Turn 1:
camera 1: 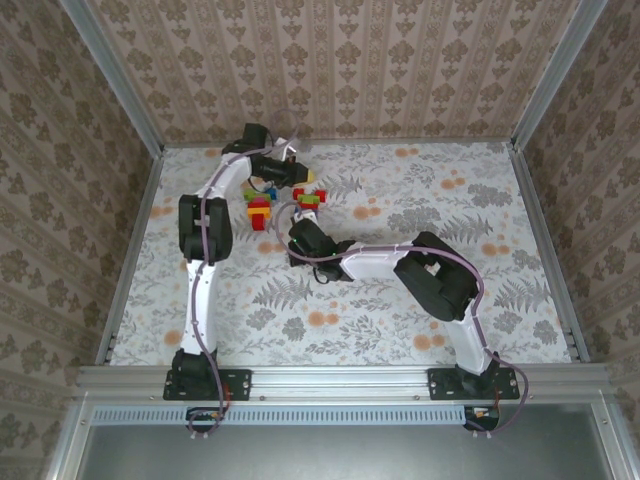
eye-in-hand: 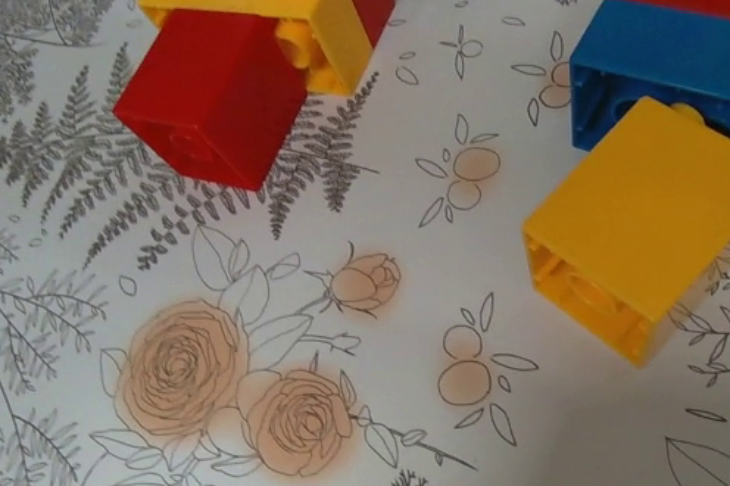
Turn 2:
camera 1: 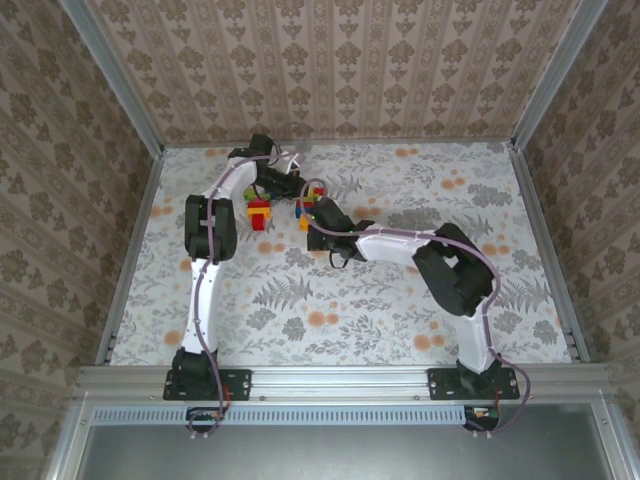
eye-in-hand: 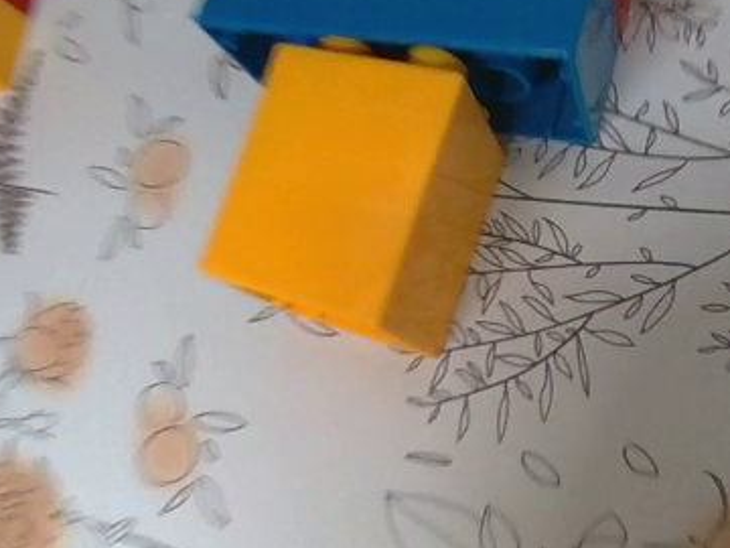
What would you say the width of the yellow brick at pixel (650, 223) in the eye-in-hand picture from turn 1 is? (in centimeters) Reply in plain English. Just about 3.2 cm.
